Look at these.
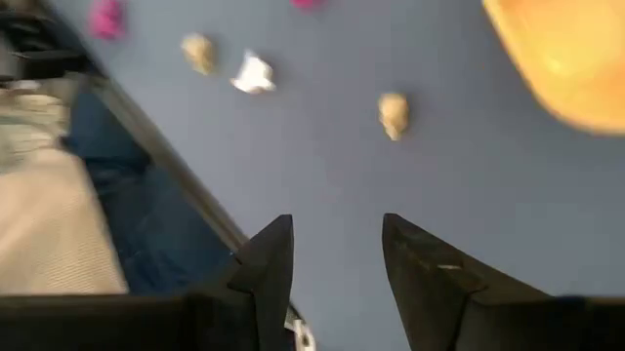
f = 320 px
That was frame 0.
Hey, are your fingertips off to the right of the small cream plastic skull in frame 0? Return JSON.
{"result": false}
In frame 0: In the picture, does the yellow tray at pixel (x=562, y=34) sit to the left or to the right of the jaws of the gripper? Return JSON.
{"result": "right"}
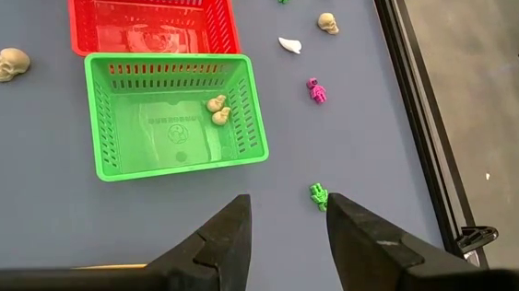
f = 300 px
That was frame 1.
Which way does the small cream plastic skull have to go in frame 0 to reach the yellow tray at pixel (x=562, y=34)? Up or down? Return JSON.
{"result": "up"}
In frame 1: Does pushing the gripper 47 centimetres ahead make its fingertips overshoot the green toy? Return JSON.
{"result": true}
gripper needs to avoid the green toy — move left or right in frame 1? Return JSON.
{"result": "left"}
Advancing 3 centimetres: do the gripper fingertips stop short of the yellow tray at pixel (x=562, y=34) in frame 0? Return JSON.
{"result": true}
